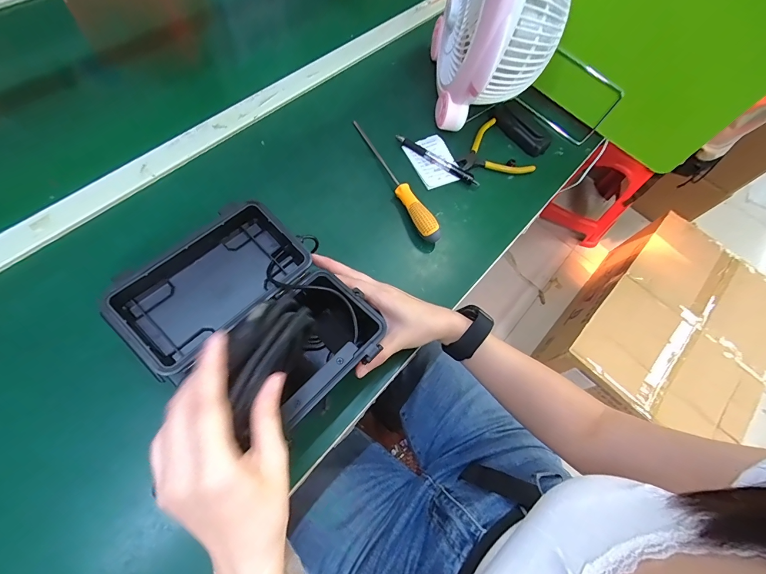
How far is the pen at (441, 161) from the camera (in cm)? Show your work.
Edges: (395, 135), (479, 184)
True span across the view ~ 14.7 cm
Apparent span = sqrt((479 - 395)**2 + (184 - 135)**2) = 97 px
Focal length ~ 360 px
Depth = focal length * true span / apparent span = 360 * 14.7 / 97 = 54.6 cm
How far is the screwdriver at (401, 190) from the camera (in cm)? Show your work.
Edges: (357, 122), (429, 242)
True span across the view ~ 20.5 cm
Apparent span = sqrt((429 - 357)**2 + (242 - 122)**2) = 140 px
Depth = focal length * true span / apparent span = 360 * 20.5 / 140 = 52.7 cm
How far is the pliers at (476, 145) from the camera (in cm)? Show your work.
Edges: (487, 120), (531, 173)
True span across the view ~ 10.9 cm
Apparent span = sqrt((531 - 487)**2 + (173 - 120)**2) = 69 px
Depth = focal length * true span / apparent span = 360 * 10.9 / 69 = 56.9 cm
